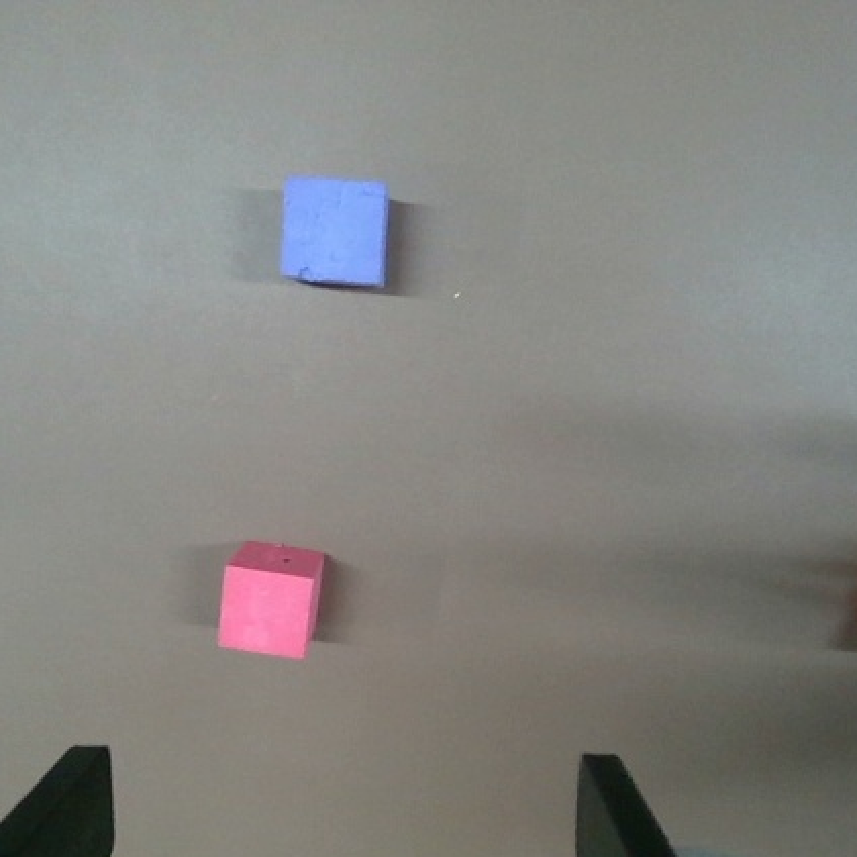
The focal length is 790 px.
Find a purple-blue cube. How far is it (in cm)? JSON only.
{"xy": [333, 219], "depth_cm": 47.4}
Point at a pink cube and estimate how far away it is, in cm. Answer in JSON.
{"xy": [274, 580], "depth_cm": 52.9}
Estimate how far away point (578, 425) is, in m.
0.556
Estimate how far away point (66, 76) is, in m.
0.513
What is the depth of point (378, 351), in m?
0.548
